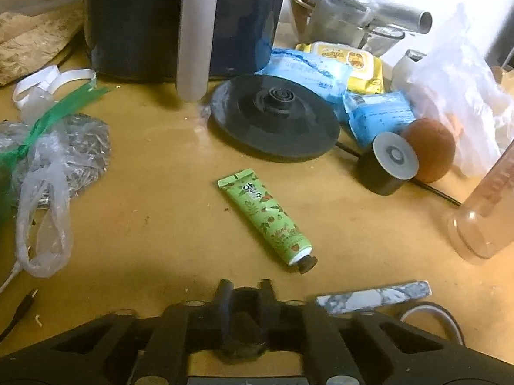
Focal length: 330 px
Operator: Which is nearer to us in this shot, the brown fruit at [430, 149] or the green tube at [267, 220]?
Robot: The green tube
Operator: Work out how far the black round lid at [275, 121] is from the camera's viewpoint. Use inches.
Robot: Around 11.9 inches
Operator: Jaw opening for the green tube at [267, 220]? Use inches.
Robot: Around 1.0 inches
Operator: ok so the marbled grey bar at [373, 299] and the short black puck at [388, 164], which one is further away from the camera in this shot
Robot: The short black puck
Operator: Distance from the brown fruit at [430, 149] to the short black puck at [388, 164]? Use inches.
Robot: Around 2.6 inches
